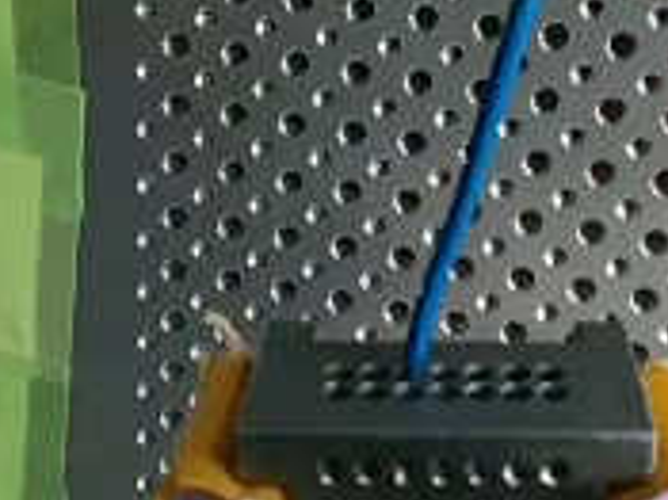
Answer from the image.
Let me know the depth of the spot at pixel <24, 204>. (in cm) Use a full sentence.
The z-distance from the camera to the spot at pixel <24, 204> is 41 cm.

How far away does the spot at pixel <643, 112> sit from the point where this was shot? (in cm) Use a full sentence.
The camera sees the spot at pixel <643, 112> at a depth of 34 cm.

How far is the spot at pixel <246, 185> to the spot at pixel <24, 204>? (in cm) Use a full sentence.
The vector from the spot at pixel <246, 185> to the spot at pixel <24, 204> has a length of 8 cm.

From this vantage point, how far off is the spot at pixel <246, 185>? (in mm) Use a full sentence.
From the viewpoint of this photo, the spot at pixel <246, 185> is 385 mm away.

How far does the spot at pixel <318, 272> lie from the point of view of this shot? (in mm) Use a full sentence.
The spot at pixel <318, 272> sits 392 mm from the camera.

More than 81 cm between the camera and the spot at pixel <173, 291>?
no

